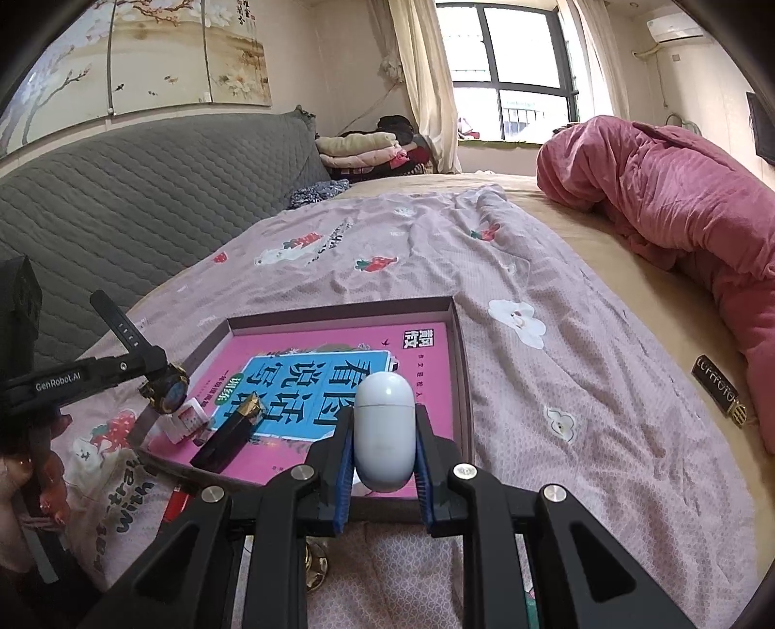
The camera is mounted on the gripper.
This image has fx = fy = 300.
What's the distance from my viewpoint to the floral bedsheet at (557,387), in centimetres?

Depth: 22.5 centimetres.

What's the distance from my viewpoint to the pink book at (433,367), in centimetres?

Depth: 27.0 centimetres.

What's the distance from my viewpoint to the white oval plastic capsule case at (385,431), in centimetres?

Depth: 9.2 centimetres.

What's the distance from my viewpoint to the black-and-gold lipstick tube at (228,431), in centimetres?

Depth: 21.1 centimetres.

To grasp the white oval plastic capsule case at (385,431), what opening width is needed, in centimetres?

Looks like 2.0 centimetres.

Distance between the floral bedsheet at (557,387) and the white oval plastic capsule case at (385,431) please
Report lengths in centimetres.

That's roughly 20.1 centimetres.

